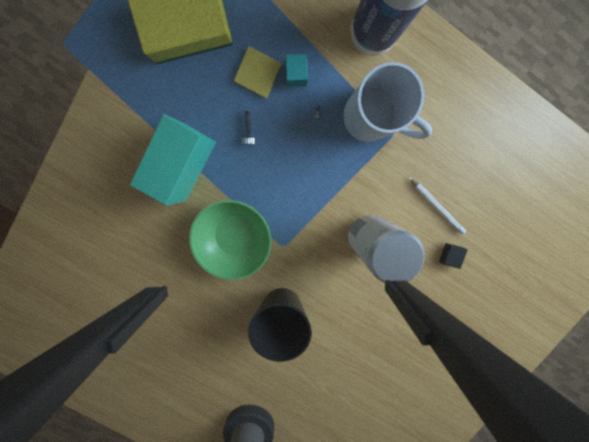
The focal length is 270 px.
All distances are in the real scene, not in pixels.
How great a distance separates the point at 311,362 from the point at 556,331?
42.2 cm

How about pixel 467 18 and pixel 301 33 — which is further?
pixel 467 18

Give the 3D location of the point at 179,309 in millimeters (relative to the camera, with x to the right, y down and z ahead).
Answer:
(-193, 149, 445)

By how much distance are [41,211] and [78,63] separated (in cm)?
100.6

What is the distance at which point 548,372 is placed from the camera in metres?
1.312

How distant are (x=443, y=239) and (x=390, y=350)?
0.686 feet

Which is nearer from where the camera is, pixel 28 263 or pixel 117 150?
pixel 117 150

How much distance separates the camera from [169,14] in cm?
33.8

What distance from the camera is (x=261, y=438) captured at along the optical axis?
0.450m

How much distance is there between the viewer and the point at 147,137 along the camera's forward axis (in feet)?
1.304

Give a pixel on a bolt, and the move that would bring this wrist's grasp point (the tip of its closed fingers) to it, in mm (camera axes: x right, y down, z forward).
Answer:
(248, 130), offset (-59, -160, 266)

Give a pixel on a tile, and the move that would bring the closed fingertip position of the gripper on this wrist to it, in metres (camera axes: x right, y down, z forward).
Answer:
(258, 72), offset (-0.043, -0.239, 0.259)

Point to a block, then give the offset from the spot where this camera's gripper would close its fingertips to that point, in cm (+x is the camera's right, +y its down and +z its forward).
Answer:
(172,161), offset (-14.6, -10.5, 22.0)

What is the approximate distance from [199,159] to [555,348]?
1814 millimetres

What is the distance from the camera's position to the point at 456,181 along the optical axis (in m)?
0.411

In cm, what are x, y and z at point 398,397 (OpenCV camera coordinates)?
(18.7, 31.6, 47.6)

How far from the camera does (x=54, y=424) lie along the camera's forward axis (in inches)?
53.17

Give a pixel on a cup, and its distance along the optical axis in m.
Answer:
(280,327), 0.433 m

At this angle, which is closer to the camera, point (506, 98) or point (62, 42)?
point (506, 98)

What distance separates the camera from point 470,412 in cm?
48.3

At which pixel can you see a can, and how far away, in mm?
[386,249], 302 mm

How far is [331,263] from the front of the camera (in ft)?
1.419

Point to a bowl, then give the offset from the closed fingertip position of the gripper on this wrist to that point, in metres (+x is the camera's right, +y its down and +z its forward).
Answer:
(230, 239), offset (-0.093, 0.000, 0.304)
